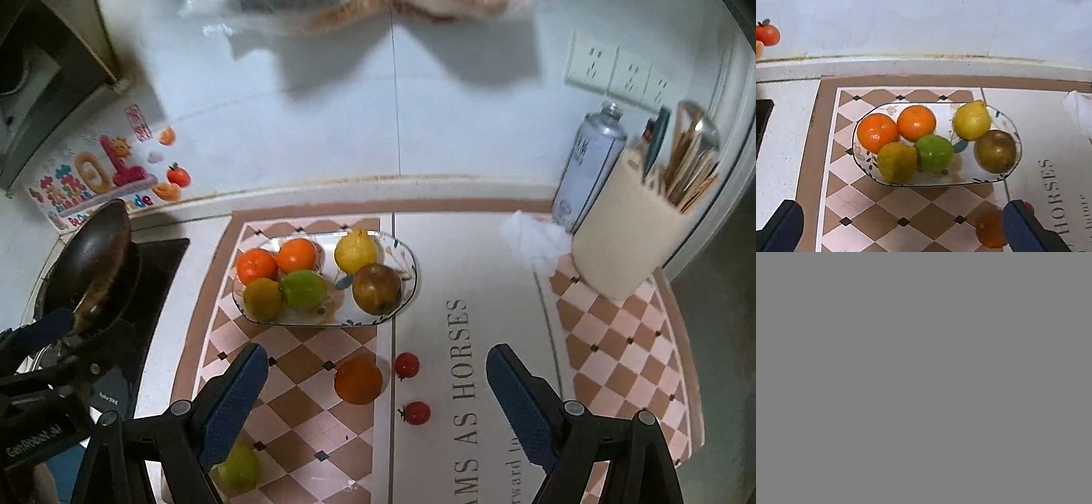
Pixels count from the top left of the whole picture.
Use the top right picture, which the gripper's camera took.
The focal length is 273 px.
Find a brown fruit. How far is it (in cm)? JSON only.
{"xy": [996, 150], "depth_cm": 37.2}
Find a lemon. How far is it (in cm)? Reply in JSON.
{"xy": [972, 119], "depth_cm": 40.7}
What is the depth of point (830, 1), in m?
0.42
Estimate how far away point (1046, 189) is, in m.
0.40
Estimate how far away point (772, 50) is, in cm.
49.1
